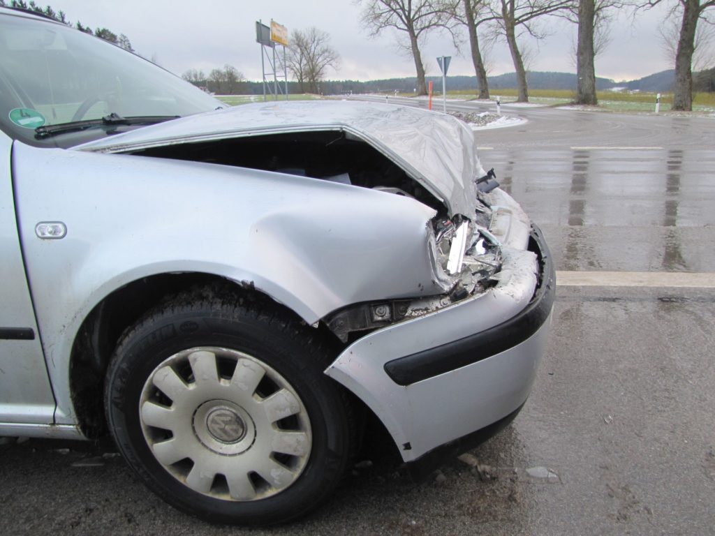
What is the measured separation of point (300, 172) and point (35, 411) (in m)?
1.21

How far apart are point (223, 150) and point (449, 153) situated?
0.99 metres

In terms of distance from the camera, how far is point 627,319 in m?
3.43

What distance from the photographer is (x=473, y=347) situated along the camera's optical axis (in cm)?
166

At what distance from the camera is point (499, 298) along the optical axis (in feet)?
5.70

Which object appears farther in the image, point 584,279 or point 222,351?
point 584,279

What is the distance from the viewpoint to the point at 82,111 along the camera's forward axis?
234cm

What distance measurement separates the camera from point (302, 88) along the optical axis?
184ft

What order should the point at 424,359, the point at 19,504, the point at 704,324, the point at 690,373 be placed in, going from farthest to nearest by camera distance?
the point at 704,324 → the point at 690,373 → the point at 19,504 → the point at 424,359

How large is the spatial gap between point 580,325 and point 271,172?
2.36 m

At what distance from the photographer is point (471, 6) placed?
3447 cm

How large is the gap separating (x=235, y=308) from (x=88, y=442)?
4.00 feet

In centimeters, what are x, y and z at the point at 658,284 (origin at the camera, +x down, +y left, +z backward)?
(12, -212, -399)

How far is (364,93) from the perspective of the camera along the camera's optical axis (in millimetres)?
62688

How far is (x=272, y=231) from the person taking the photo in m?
1.62

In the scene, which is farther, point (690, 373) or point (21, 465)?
point (690, 373)

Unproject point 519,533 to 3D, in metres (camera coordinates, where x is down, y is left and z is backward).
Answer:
(0.85, -0.52, -1.82)

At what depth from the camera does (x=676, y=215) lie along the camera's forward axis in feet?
19.7

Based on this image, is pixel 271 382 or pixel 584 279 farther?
pixel 584 279

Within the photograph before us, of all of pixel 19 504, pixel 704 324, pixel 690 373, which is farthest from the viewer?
pixel 704 324

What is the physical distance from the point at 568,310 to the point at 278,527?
2436mm

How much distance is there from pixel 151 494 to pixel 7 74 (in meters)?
1.67

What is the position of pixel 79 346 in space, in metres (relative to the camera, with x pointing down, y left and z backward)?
(0.25, 0.89, -1.82)
